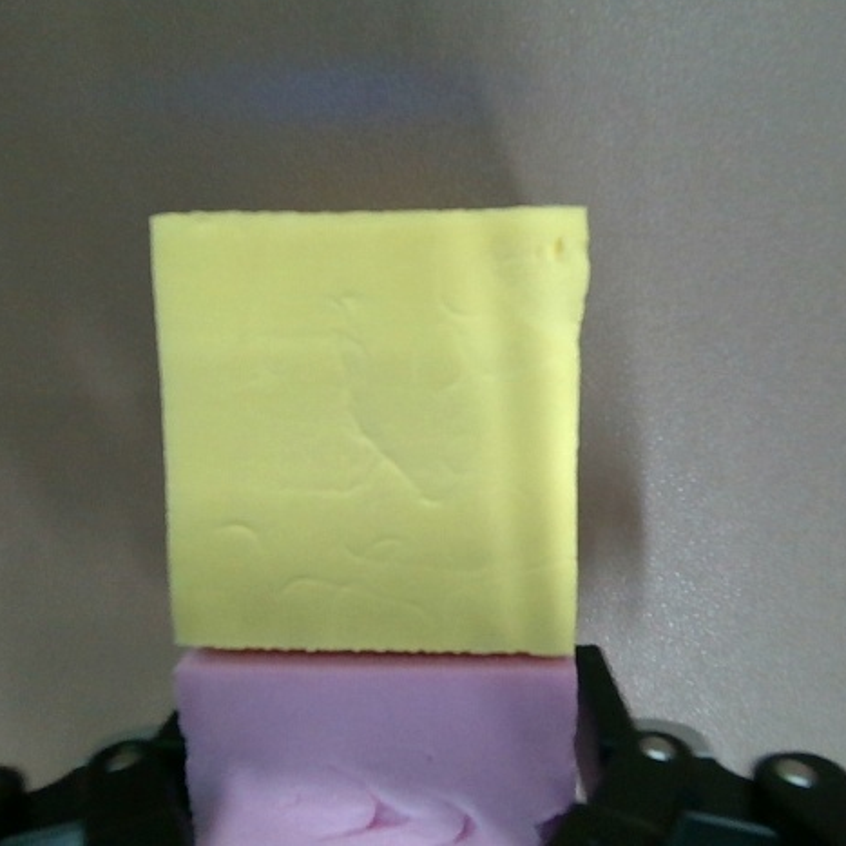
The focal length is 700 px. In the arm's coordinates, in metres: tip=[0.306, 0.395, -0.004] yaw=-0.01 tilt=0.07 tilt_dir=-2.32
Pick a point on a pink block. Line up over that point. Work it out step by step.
Pink block: pixel (372, 747)
Where the gripper would land: (413, 659)
Error right in the picture ≈ 0.000 m
Error up in the picture ≈ 0.018 m (as if seen from straight overhead; perspective puts the point's pixel below the landing spot)
Picture right, in the arm's axes = (cos(yaw), sin(yaw)) = (cos(-0.01), sin(-0.01)) = (1.000, -0.010)
Picture up, in the arm's axes = (-sin(yaw), cos(yaw)) = (0.010, 1.000)
Move = error right × picture right + error up × picture up = 0.000 × (1.000, -0.010) + 0.018 × (0.010, 1.000) = (0.000, 0.018) m
New position = tip + move = (0.306, 0.395) + (0.000, 0.018) = (0.306, 0.413) m
Distance to move = √(0.000² + 0.018²) = 0.018 m
Lined up before the move (within 0.02 m)? 0.018 < 0.02, so yes
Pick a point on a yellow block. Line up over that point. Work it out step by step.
Yellow block: pixel (368, 430)
Where the gripper would land: (413, 659)
Error right in the picture ≈ 0.001 m
Error up in the picture ≈ 0.067 m
Picture right, in the arm's axes = (cos(yaw), sin(yaw)) = (cos(-0.01), sin(-0.01)) = (1.000, -0.010)
Picture up, in the arm's axes = (-sin(yaw), cos(yaw)) = (0.010, 1.000)
Move = error right × picture right + error up × picture up = 0.001 × (1.000, -0.010) + 0.067 × (0.010, 1.000) = (0.002, 0.067) m
New position = tip + move = (0.306, 0.395) + (0.002, 0.067) = (0.308, 0.462) m
Distance to move = √(0.002² + 0.067²) = 0.067 m
Lined up before the move (within 0.02 m)? 0.067 ≥ 0.02, so no
